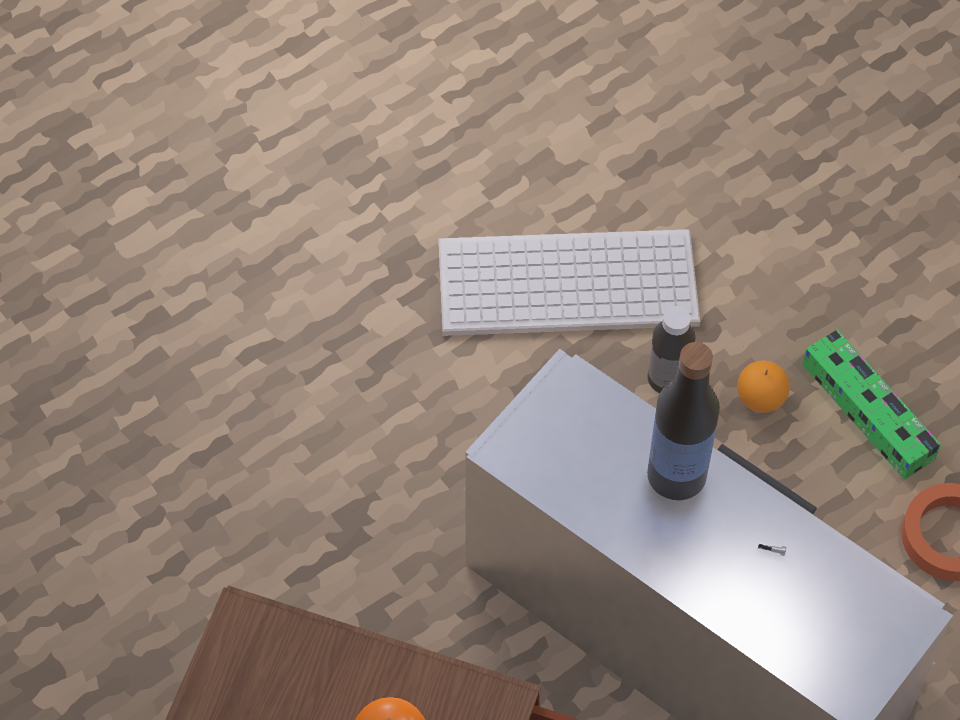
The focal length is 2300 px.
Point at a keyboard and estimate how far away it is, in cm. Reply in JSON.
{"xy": [565, 281], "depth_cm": 270.9}
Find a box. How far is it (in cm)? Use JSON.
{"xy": [871, 404], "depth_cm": 260.2}
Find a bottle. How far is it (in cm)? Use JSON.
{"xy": [668, 346], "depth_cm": 256.7}
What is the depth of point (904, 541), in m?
2.55
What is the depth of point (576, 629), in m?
2.46
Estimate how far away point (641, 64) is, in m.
2.90
